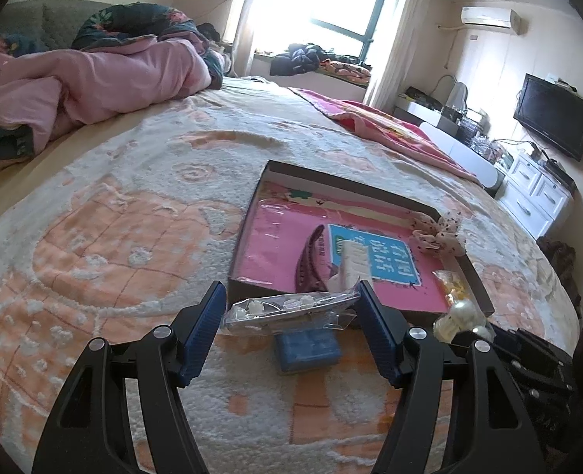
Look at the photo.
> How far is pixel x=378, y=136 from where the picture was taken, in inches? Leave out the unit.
28.4
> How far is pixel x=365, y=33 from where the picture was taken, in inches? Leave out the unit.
92.5
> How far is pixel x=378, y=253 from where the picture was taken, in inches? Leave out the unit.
11.3
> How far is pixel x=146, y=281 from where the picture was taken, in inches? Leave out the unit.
7.1
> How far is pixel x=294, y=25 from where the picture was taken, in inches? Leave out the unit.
84.4
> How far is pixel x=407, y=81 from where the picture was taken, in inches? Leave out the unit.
90.4
